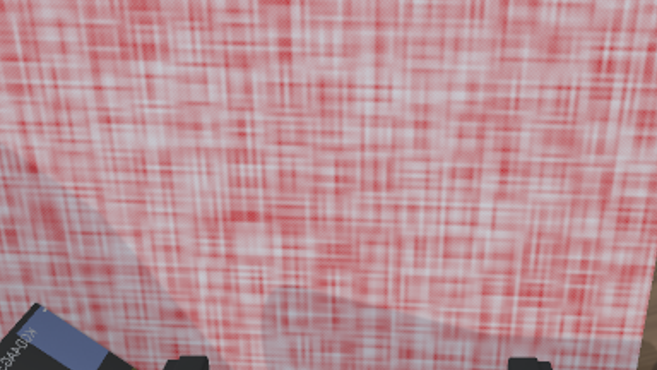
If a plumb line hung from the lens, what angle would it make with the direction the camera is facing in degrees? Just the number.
26

